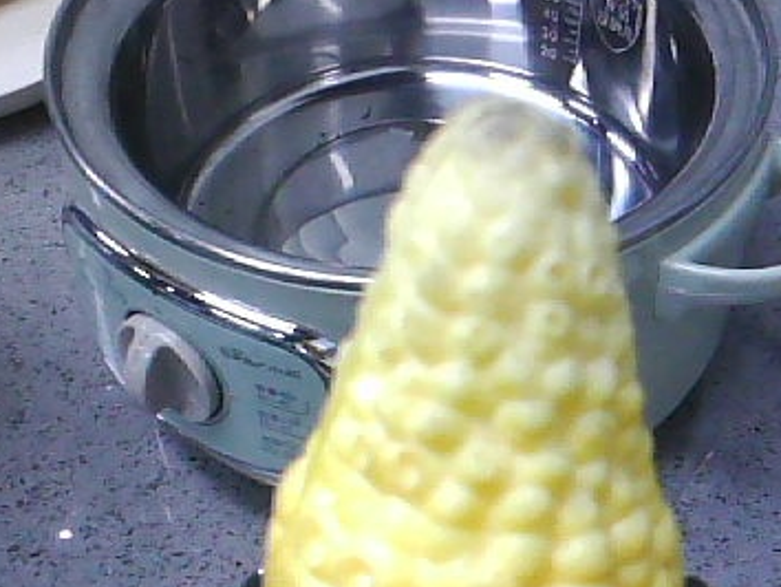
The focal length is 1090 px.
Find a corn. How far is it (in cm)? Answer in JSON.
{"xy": [473, 550], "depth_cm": 8.7}
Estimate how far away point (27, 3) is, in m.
0.579
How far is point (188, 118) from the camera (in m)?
0.418
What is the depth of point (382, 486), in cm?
8.9
